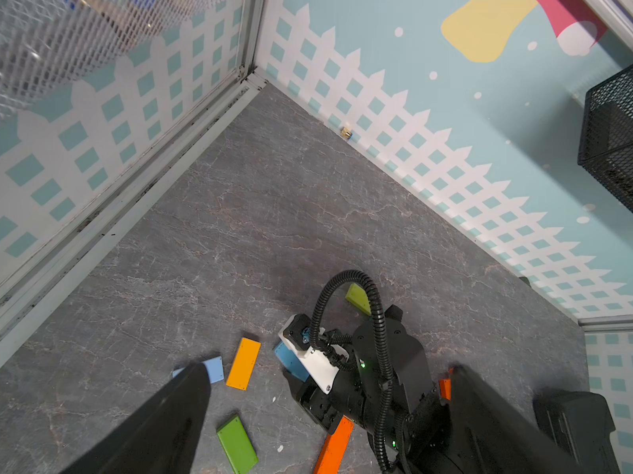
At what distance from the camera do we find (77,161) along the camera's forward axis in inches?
14.06

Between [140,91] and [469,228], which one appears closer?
[140,91]

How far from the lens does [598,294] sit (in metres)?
0.722

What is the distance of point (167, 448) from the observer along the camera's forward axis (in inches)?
3.20

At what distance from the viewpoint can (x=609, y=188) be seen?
0.340 m

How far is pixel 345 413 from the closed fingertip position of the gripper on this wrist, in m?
0.268

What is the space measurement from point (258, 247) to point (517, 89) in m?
0.522

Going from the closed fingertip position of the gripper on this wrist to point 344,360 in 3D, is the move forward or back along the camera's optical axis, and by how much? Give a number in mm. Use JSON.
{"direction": "forward", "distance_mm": 247}

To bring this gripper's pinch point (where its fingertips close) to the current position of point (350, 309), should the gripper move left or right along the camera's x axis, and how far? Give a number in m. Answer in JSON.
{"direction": "right", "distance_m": 0.061}

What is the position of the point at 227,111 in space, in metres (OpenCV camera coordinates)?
(-0.174, -0.232, 0.525)

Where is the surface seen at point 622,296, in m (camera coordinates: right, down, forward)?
(0.837, 0.153, 0.692)

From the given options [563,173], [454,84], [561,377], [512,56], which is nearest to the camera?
[512,56]

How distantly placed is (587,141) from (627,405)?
776 mm

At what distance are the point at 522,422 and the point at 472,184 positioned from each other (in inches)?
26.28

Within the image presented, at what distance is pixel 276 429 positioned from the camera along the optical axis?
38.9 centimetres

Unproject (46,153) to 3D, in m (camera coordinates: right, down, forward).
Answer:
(-0.306, -0.089, 0.313)

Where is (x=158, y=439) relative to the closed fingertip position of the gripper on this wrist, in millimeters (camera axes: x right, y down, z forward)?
(-46, 3, -22)

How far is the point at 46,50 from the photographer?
111 mm

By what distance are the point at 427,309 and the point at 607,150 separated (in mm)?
373

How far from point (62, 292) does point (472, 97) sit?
70.6cm

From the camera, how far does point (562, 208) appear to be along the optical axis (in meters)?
0.577

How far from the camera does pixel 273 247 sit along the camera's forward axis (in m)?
0.474

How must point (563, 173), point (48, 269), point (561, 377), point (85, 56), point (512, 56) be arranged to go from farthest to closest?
point (561, 377) → point (563, 173) → point (512, 56) → point (48, 269) → point (85, 56)

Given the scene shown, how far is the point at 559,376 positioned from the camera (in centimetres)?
67.4

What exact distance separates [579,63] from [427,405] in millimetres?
521

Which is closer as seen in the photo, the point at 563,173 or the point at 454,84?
the point at 454,84

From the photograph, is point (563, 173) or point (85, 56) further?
point (563, 173)
